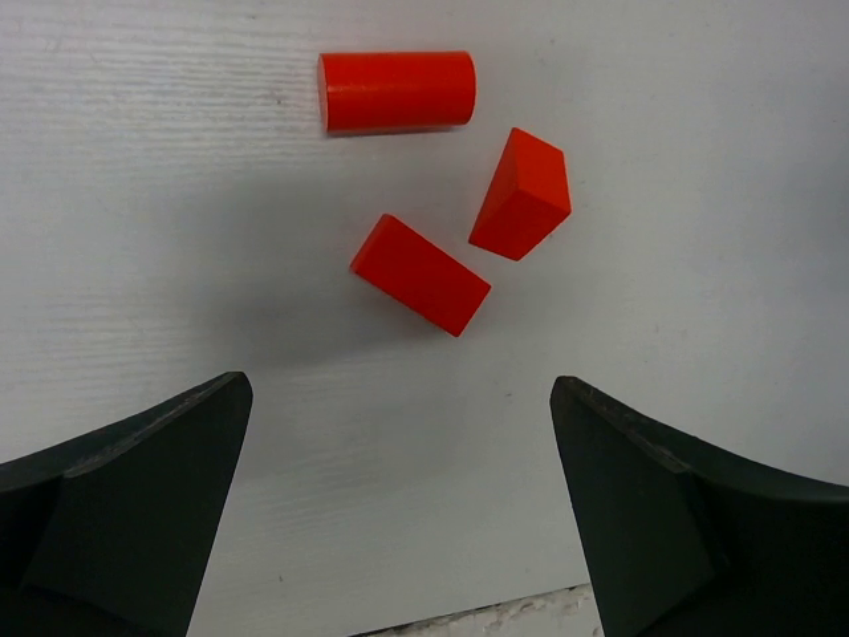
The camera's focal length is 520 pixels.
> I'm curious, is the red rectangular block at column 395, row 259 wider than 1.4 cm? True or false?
True
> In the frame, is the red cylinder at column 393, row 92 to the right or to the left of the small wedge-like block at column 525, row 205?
left
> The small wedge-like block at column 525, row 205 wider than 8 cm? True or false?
False
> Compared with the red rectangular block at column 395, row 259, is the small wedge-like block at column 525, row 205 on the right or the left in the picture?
right
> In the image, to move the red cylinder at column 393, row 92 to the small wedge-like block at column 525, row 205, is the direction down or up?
down
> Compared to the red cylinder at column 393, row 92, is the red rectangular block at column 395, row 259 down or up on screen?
down
